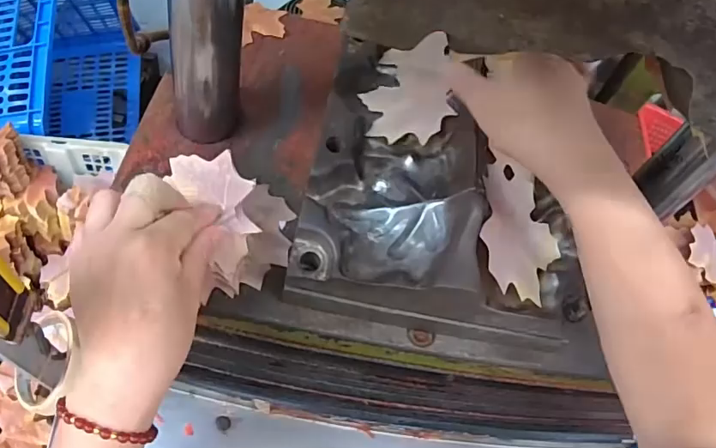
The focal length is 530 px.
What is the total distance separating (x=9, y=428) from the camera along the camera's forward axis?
0.451 meters

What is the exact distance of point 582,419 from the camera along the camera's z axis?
0.415 m

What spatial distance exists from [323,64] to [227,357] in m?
0.259

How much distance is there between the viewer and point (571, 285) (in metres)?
0.329

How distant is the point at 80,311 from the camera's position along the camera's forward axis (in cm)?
25.3

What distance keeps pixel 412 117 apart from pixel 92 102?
3.409 ft

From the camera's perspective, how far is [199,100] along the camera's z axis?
35.9 centimetres

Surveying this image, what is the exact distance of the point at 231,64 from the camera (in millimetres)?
345

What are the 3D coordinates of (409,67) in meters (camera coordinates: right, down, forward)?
(0.039, -0.119, 0.391)

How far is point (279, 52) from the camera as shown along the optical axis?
448mm

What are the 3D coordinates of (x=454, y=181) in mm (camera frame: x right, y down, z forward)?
(62, -27, 335)

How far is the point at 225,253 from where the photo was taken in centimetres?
32.0

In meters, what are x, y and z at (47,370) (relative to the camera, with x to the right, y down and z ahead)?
(-0.223, 0.107, 0.321)

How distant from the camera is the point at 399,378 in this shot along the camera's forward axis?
1.284 feet
